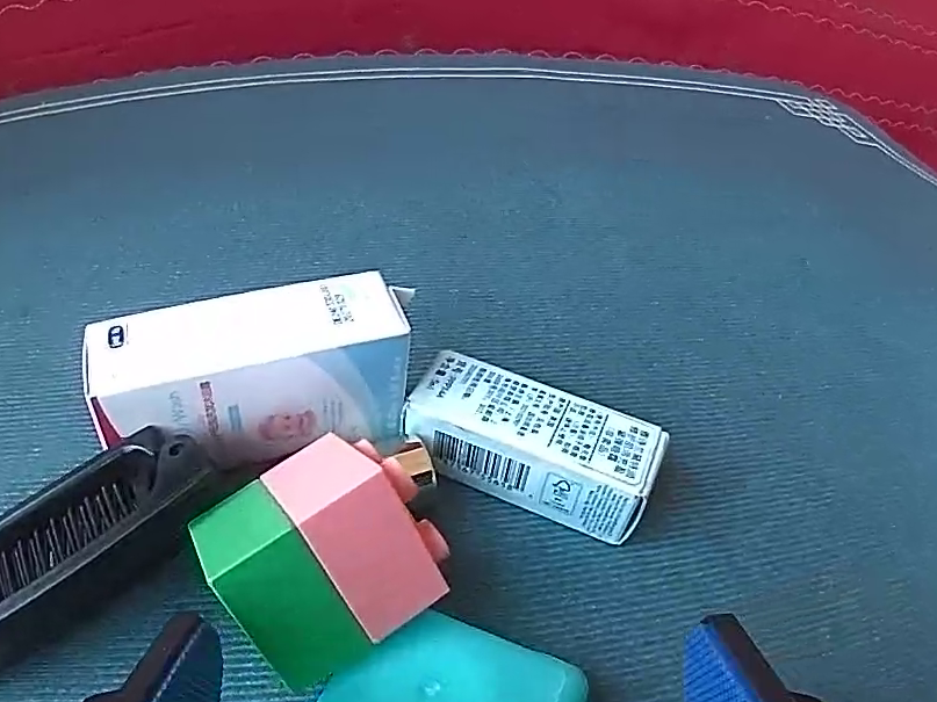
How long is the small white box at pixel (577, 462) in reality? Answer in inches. approximately 2.5 inches
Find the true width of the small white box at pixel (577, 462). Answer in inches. approximately 1.2 inches
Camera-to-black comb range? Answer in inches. approximately 5.3 inches
